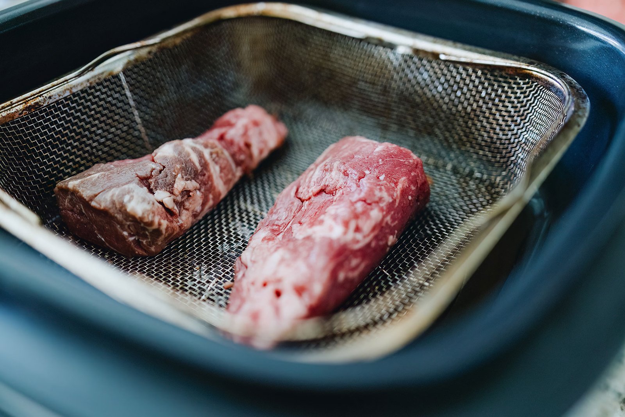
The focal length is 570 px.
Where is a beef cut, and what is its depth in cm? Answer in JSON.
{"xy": [167, 184], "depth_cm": 27.8}
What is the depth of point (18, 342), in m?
0.201
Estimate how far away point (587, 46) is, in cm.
28.1
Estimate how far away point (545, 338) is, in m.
0.191
